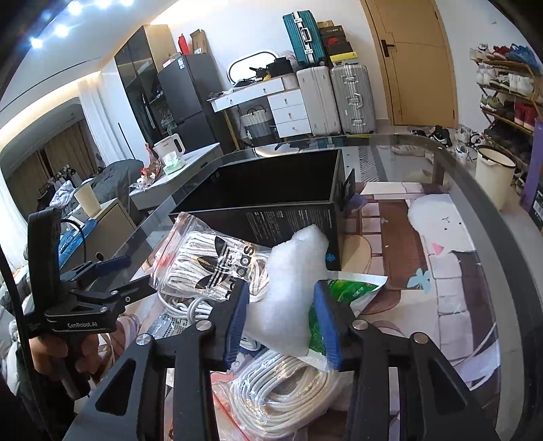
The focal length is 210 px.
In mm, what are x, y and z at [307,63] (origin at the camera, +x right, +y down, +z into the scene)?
(236, -1570, 1409)

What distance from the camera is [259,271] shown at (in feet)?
0.477

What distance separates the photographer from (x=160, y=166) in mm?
1163

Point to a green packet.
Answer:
[346, 292]

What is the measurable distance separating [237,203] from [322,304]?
25.8 cm

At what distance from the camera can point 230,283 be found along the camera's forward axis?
14.9 centimetres

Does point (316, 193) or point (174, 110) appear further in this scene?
point (174, 110)

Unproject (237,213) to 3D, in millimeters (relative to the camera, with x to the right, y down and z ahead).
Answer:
(-38, -18, 176)

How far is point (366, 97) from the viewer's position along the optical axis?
143.9 centimetres

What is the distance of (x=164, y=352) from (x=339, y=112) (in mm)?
2070

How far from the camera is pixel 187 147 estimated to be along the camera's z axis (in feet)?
7.535

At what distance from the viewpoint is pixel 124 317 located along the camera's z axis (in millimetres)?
201

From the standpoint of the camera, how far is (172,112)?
1999mm

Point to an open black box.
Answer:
[272, 200]

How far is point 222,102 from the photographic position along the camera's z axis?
1.832 metres

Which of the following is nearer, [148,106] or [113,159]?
[148,106]

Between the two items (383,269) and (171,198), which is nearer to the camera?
(383,269)

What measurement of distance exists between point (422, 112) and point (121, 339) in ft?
9.128

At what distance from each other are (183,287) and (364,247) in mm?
174
